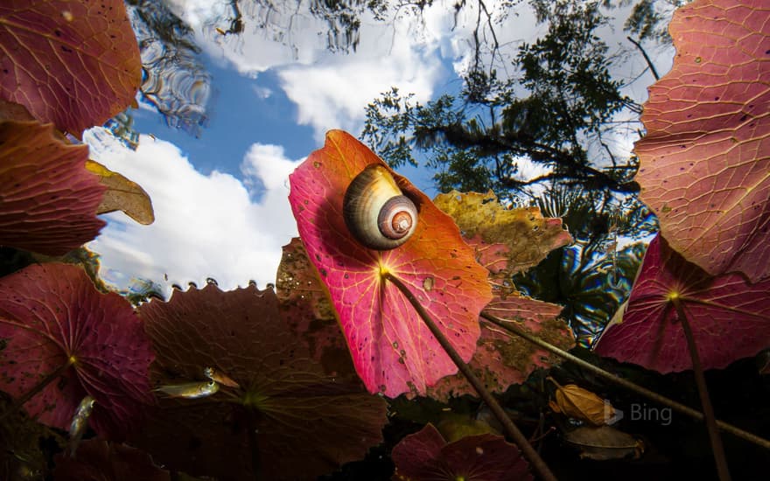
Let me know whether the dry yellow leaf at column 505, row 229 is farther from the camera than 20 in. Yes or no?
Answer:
no
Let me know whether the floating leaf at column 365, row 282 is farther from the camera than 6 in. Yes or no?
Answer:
yes
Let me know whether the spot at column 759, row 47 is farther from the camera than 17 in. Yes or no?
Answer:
no
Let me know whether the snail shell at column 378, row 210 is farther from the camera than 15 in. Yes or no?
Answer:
no
